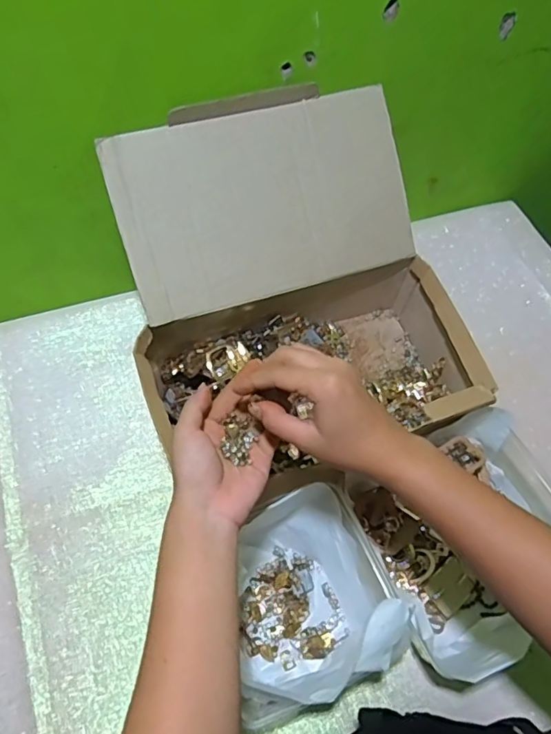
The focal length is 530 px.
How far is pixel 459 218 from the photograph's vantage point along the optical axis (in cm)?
80.7

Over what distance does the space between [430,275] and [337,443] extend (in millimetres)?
326

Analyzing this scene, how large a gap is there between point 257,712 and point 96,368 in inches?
16.04

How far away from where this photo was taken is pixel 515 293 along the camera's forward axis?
0.73 m

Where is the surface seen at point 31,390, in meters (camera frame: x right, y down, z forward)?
(-0.289, 0.028, 0.632)

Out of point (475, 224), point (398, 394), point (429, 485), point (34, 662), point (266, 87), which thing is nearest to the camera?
point (429, 485)

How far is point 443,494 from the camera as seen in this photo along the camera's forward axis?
13.98 inches

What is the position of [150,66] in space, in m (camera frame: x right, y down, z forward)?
(-0.118, -0.284, 0.504)

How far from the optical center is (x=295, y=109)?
1.864 ft

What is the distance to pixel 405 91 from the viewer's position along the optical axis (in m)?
0.62

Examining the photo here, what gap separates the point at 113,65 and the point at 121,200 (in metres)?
0.12

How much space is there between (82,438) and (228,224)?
289 mm

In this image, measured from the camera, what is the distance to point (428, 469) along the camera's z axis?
36.3 cm

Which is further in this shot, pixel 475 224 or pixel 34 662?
pixel 475 224

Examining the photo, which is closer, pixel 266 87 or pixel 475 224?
pixel 266 87

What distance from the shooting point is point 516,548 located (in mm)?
338

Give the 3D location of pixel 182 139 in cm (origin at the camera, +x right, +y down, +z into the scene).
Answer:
(-9.6, -23.5, 55.1)

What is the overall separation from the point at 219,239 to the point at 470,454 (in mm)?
350

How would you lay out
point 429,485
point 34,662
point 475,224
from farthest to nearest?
point 475,224 > point 34,662 > point 429,485

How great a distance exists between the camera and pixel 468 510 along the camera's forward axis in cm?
35.0

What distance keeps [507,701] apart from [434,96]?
25.46 inches

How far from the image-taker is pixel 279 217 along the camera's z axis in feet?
1.93

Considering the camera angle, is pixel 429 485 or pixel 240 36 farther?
pixel 240 36
